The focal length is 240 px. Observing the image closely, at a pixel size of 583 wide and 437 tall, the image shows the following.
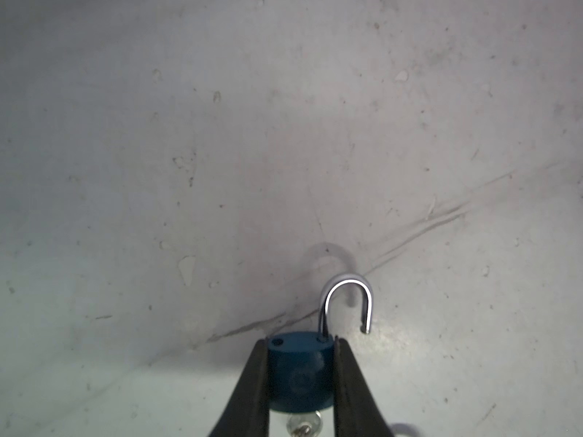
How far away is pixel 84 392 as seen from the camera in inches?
4.08

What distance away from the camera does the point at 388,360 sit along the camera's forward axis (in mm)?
107

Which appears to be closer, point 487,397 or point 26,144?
point 26,144

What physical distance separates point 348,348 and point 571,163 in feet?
0.383

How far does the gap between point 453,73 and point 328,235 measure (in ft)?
0.245

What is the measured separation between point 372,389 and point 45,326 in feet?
0.441

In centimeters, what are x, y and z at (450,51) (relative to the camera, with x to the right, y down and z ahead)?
(6.0, -5.9, 8.9)

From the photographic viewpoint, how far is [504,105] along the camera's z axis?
92 millimetres

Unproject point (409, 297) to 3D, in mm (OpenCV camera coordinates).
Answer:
(50, 31, 103)

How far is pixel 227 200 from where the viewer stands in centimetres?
9.4

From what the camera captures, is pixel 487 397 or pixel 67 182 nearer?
pixel 67 182

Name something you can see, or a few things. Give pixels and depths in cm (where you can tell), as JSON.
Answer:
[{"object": "key", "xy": [304, 425]}, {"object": "small blue padlock", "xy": [300, 372], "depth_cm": 8.4}]

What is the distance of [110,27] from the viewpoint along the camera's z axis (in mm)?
85

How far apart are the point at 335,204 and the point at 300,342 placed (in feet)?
0.164

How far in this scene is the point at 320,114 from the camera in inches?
3.57

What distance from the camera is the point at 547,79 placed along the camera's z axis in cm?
9.1

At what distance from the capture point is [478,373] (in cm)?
10.9
